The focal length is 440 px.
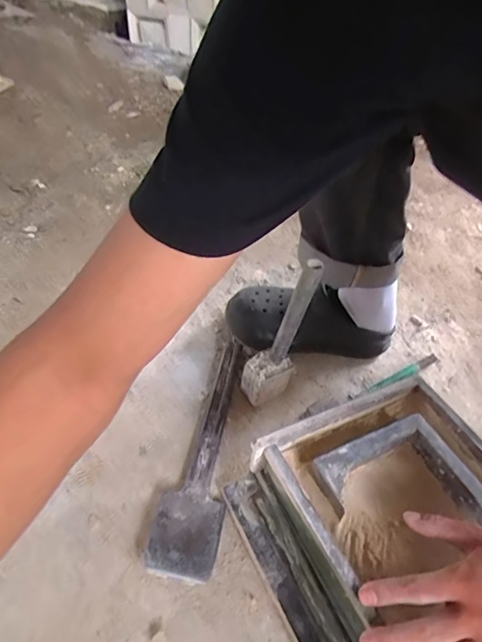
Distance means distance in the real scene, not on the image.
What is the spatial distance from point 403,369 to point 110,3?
100.44 inches

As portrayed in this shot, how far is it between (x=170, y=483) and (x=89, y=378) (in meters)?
0.342

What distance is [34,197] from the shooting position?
1027mm

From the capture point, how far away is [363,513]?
0.450 meters

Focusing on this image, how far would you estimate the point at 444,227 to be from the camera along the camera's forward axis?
1.048 meters

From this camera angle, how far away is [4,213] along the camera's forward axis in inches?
38.14

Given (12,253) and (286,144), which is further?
(12,253)

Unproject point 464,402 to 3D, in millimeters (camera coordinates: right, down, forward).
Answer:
(341, 124, 673)

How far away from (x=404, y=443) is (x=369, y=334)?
8.73 inches

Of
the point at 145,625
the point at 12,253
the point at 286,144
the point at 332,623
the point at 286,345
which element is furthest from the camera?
the point at 12,253

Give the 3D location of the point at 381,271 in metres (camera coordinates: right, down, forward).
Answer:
(0.189, -0.067, 0.590)

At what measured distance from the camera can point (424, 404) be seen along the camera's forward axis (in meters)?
0.527

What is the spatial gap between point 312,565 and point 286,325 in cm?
25.2

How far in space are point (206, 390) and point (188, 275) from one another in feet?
1.421

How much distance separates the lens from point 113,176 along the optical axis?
1147mm

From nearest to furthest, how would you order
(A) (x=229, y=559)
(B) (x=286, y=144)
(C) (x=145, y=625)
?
(B) (x=286, y=144), (C) (x=145, y=625), (A) (x=229, y=559)

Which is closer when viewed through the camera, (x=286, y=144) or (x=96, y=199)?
(x=286, y=144)

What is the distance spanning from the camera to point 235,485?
0.533 m

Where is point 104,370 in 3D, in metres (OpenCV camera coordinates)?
(-0.076, 0.027, 0.247)

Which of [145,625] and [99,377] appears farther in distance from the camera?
[145,625]

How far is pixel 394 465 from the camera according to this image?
484mm

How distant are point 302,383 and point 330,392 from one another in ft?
0.145

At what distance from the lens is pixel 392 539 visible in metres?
0.435
